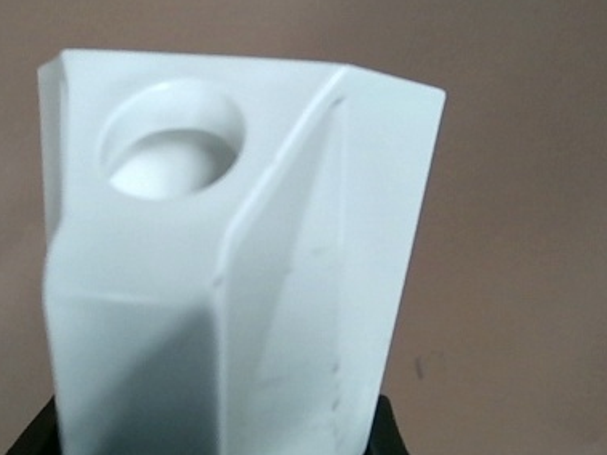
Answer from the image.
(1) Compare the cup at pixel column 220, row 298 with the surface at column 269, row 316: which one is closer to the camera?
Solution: Pretty sure it's the cup at pixel column 220, row 298.
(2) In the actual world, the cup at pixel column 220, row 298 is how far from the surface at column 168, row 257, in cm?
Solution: About 0.9 centimeters, straight-line.
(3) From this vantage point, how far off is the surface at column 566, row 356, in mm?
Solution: Roughly 549 millimeters.
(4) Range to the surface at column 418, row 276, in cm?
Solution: Its depth is about 50.6 centimeters.
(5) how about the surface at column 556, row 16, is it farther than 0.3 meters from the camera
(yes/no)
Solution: yes
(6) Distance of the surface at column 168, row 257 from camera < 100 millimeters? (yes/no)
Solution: yes
